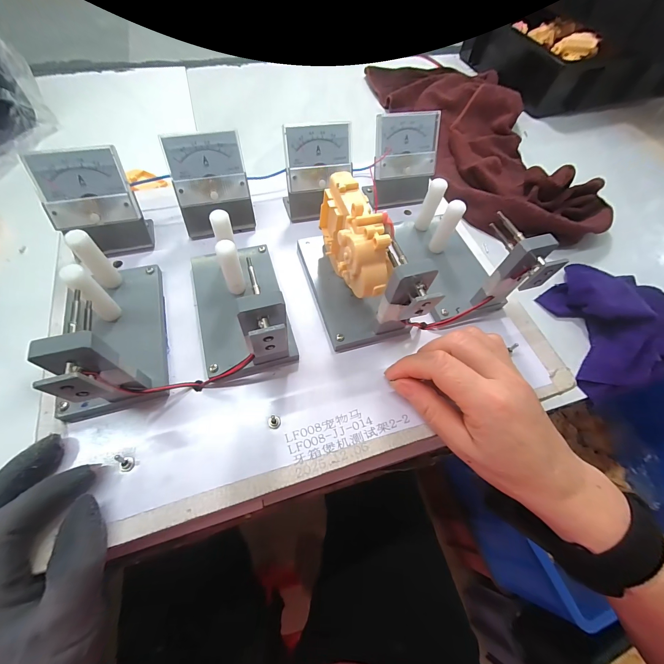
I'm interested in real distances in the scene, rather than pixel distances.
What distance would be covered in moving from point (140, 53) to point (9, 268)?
55.9 centimetres

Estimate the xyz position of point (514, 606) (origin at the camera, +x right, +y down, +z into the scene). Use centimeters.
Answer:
(38.2, 57.6, 65.1)

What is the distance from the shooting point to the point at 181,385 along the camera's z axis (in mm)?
219

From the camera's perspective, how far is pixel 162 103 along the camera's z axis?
53.4 centimetres

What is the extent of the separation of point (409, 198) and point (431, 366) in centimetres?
21.4

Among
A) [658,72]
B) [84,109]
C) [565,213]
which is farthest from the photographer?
[658,72]

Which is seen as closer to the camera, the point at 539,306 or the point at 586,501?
the point at 586,501

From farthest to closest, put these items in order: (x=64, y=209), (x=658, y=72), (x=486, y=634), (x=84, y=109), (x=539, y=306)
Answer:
(x=486, y=634)
(x=658, y=72)
(x=84, y=109)
(x=539, y=306)
(x=64, y=209)

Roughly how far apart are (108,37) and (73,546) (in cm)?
96.9

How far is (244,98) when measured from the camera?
56.2 cm

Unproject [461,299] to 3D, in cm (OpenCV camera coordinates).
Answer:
(11.6, -2.9, 27.7)

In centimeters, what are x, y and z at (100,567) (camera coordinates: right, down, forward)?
(-13.0, 13.3, 16.9)

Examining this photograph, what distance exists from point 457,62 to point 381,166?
0.64 meters

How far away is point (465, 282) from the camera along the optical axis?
285 mm

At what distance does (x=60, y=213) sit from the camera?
240 millimetres

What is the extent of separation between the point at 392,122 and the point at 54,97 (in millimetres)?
543

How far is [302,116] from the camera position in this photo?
561mm

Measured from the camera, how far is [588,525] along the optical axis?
187mm

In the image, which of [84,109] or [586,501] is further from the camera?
[84,109]

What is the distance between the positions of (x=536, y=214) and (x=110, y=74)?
2.516 feet

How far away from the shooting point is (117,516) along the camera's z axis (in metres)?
0.18

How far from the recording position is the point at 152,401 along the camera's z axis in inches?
8.52

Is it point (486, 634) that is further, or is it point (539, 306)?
point (486, 634)
